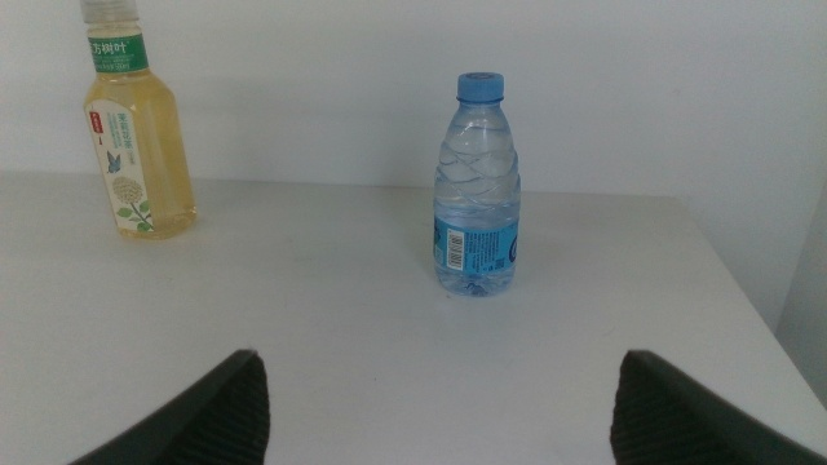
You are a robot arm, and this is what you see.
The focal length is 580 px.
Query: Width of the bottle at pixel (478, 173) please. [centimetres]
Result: 6.2 cm or so.
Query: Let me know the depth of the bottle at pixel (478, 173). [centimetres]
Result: Roughly 40.7 cm from the viewpoint.
